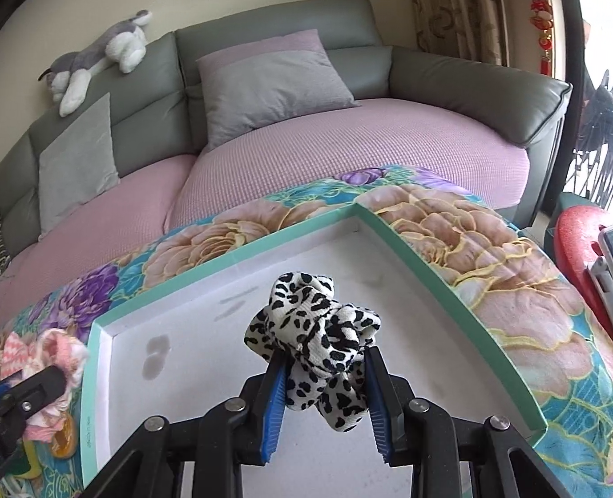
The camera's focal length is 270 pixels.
Where along the depth axis is the surface at (294, 404), counting from the camera? Use a full sentence.
Answer: The surface at (294, 404) has a depth from the camera of 0.100 m.
Work out how far the surface at (479, 172) is from the camera's viewpoint. Use a full sentence.
Answer: The z-distance from the camera to the surface at (479, 172) is 0.454 m.
What's the distance to the surface at (237, 344) from the camera position? Tell me briefly.
Answer: The surface at (237, 344) sits 0.192 m from the camera.
Taking 0.2 m as the threshold, is the surface at (503, 378) beyond it from the camera? (Y/N)
Answer: N
How far from the camera would you say the surface at (168, 138) is? Use a full sentence.
Answer: The estimated depth of the surface at (168, 138) from the camera is 0.792 m.
Work out how far the surface at (106, 321) is from the camera's viewpoint. Use a full sentence.
Answer: The distance from the camera to the surface at (106, 321) is 0.214 m.
Could you work out the distance between the surface at (479, 172) and the surface at (294, 404)? Use a full sentence.
Answer: The direct distance between the surface at (479, 172) and the surface at (294, 404) works out to 0.545 m.
Please give distance of the surface at (503, 378) from the surface at (414, 441). Use a full sentence.
Answer: Between the surface at (503, 378) and the surface at (414, 441), the distance is 0.097 m.
